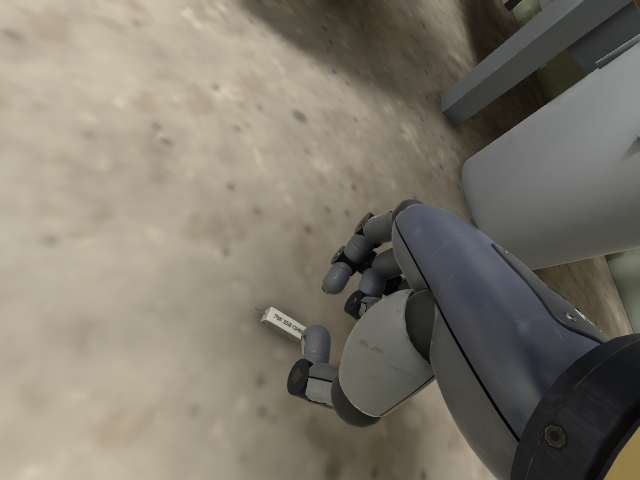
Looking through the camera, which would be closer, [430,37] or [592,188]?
[592,188]

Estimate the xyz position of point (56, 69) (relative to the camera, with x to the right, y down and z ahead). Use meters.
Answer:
(-0.163, -0.106, 0.195)

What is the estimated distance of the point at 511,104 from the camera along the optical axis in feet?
2.584

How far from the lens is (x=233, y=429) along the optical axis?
0.177 metres

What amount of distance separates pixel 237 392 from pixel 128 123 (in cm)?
18.6

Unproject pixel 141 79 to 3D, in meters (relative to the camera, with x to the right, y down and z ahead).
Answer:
(-0.128, -0.115, 0.226)

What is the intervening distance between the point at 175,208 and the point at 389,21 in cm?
52.6

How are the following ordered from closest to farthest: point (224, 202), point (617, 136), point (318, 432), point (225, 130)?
point (318, 432)
point (224, 202)
point (225, 130)
point (617, 136)

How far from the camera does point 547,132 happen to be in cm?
36.5

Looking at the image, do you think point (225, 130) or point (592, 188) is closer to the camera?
point (225, 130)

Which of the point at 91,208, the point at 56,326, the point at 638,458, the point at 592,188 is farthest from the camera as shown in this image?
the point at 592,188

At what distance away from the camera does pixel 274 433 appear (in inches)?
7.40

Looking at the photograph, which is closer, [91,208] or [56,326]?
[56,326]

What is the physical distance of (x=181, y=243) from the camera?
0.199m

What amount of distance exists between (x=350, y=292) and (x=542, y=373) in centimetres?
20.0

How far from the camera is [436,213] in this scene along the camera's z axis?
12.0 centimetres

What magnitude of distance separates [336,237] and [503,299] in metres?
0.201

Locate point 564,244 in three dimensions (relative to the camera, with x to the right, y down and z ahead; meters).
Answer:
(0.297, 0.005, 0.381)

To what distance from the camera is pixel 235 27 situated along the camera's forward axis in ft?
0.998

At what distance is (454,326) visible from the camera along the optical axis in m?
0.081

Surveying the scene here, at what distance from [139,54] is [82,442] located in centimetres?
24.7

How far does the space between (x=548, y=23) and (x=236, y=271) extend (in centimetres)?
48.9

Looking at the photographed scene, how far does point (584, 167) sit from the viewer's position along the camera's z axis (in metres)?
0.332
